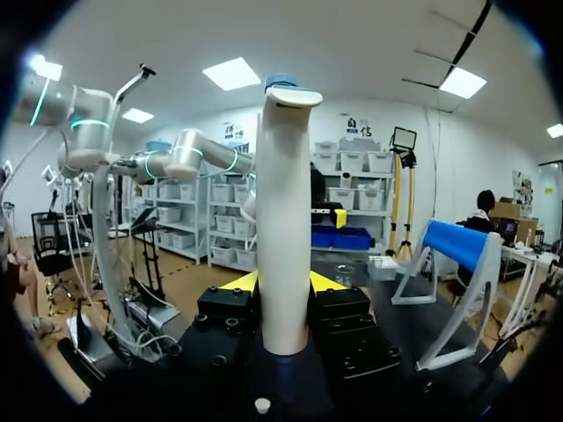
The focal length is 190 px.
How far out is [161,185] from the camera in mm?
2776

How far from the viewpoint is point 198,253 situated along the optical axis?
8.305 feet

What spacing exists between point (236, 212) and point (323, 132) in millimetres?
1795

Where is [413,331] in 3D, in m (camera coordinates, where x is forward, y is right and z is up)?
(0.289, 0.315, -0.310)

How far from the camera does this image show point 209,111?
9.785ft

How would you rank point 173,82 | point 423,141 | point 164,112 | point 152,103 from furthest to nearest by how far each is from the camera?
point 164,112 → point 152,103 → point 423,141 → point 173,82

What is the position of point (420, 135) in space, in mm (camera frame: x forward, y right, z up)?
(2070, 2017, 1032)

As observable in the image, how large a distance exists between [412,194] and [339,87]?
5.614ft

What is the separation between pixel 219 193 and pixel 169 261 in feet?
4.556

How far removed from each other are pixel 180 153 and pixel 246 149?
93.49 inches

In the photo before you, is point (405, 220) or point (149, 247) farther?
point (149, 247)

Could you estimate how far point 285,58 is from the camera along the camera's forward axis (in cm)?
162.5

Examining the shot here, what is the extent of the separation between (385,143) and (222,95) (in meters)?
2.582

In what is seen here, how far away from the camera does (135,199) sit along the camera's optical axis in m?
3.320

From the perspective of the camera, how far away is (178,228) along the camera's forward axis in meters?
2.673

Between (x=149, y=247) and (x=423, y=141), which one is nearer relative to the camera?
(x=423, y=141)

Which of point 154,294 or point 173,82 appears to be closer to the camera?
point 154,294

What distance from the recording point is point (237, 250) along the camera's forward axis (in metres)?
2.332

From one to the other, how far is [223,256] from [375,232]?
2.079 m

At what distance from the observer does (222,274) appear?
7.403 feet

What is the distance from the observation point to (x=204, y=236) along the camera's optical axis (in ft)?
8.947

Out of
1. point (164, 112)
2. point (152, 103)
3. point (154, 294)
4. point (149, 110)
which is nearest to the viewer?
point (154, 294)

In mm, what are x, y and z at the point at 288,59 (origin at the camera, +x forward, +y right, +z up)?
(1644, 34, 1672)
